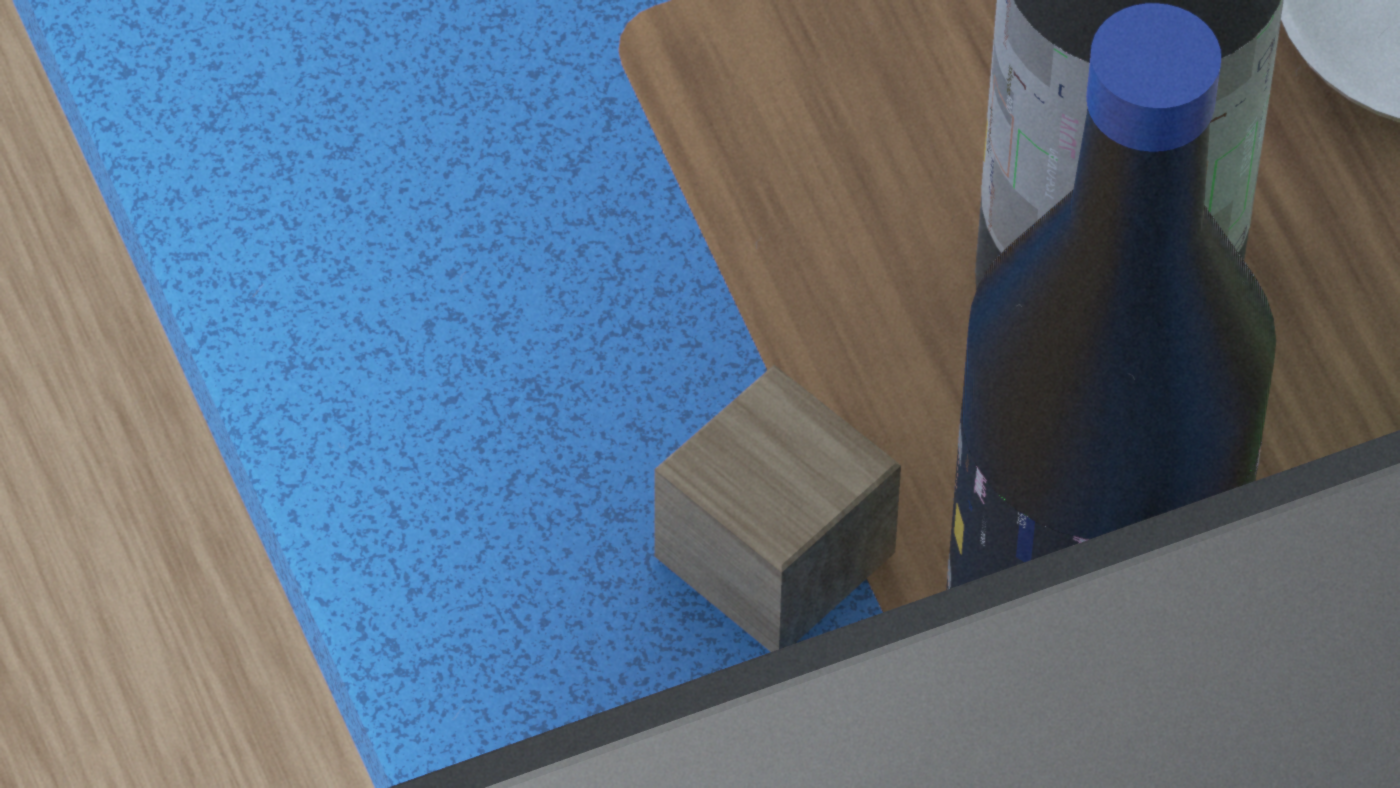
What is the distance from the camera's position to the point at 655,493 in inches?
62.72

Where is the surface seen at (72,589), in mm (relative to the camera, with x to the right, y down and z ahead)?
(-289, 90, 2692)

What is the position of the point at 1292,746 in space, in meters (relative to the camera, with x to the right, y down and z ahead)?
(0.115, 0.068, 1.133)

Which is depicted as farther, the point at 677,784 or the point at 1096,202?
the point at 1096,202

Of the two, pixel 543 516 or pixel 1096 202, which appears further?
pixel 543 516

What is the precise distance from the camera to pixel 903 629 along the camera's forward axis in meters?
1.038

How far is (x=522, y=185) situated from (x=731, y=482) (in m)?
0.153

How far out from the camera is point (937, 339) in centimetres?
166.3

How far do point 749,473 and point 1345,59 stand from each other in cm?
24.9

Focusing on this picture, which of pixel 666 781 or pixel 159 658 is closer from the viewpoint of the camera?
pixel 666 781

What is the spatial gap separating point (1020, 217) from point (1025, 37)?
7.8cm

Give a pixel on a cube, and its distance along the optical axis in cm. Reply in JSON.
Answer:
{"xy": [776, 510], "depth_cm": 157.5}

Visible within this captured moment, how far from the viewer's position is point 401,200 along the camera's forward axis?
1.689 m

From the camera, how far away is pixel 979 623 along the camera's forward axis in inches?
41.01

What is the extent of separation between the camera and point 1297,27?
170.2 cm

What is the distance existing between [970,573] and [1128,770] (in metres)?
0.389

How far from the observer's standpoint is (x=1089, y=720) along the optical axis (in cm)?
109.0

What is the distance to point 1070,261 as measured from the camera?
4.583ft
